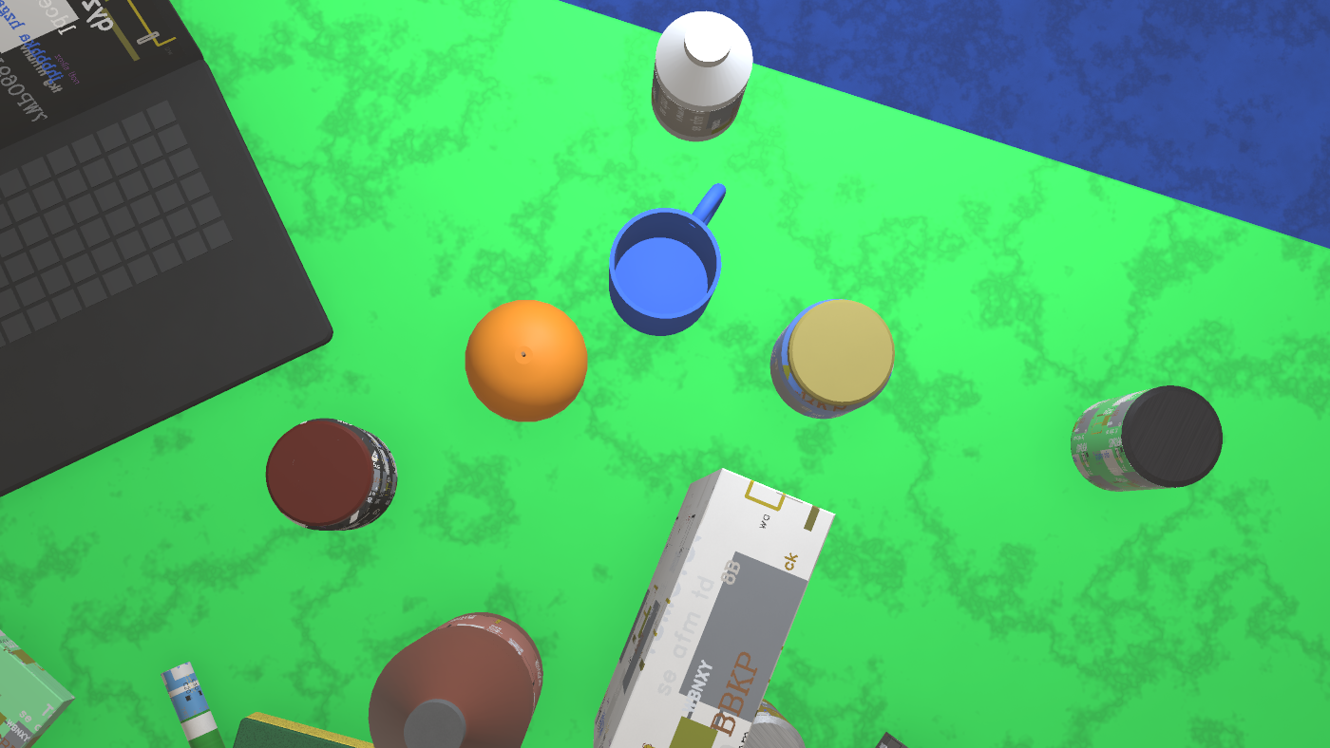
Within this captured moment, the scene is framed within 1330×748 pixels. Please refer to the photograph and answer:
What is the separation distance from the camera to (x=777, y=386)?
113.1cm

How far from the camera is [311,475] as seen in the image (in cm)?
101.9

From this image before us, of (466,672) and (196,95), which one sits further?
(196,95)

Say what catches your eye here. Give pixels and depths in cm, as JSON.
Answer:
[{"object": "mug", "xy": [666, 267], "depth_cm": 115.2}, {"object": "can", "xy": [1148, 439], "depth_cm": 103.4}]

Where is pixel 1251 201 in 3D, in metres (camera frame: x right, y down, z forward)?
(0.751, -0.221, 2.068)

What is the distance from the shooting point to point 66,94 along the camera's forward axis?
1120mm

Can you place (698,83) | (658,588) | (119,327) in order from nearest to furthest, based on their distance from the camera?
(658,588), (698,83), (119,327)

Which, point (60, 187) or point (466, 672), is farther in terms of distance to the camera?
point (60, 187)

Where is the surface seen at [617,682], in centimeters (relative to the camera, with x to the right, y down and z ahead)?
(-2.9, 19.3, 100.6)

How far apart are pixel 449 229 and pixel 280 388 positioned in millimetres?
164

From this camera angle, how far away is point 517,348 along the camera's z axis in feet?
3.508

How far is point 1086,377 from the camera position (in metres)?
1.161

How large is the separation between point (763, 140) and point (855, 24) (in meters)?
0.960

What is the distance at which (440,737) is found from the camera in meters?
0.815

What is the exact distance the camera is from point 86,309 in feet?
3.693

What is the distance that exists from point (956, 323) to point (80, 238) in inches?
24.46

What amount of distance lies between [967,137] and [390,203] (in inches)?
16.50

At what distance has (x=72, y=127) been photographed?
1137 mm
